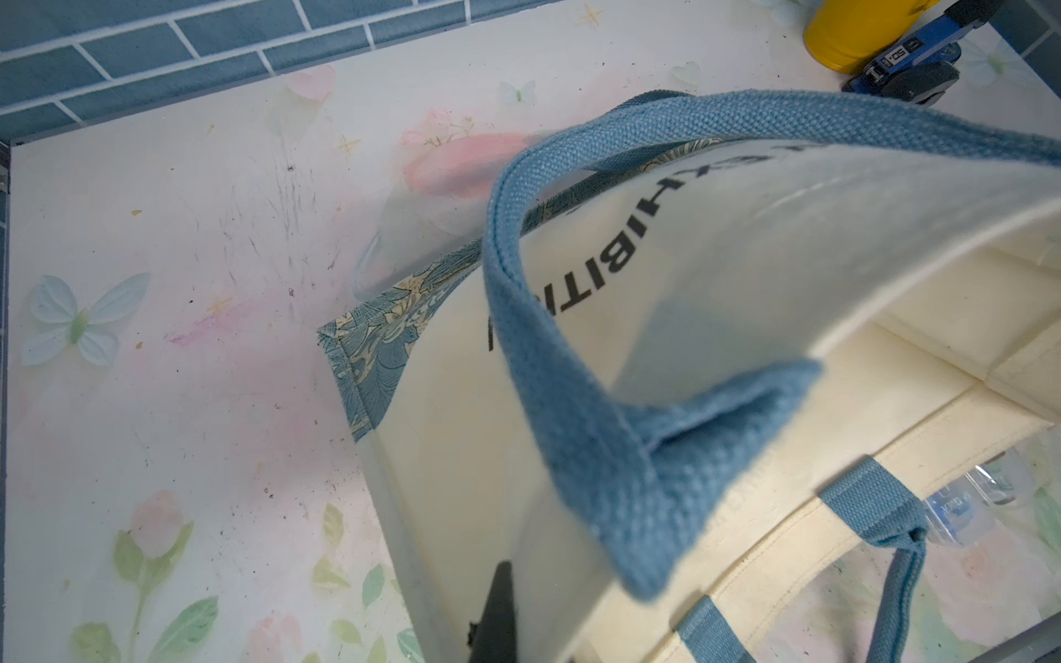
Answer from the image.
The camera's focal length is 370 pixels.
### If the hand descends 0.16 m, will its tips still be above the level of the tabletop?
yes

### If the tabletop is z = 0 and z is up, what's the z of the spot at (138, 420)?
0.000 m

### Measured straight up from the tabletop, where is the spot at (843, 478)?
0.094 m

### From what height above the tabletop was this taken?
0.318 m

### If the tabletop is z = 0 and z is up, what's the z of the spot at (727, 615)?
0.057 m

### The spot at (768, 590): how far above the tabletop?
0.059 m

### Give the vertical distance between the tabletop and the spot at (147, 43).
0.033 m

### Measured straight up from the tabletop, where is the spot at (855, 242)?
0.262 m

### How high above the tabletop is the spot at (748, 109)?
0.206 m

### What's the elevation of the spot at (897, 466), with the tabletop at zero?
0.107 m

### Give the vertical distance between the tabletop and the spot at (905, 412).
0.120 m

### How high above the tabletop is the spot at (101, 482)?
0.000 m

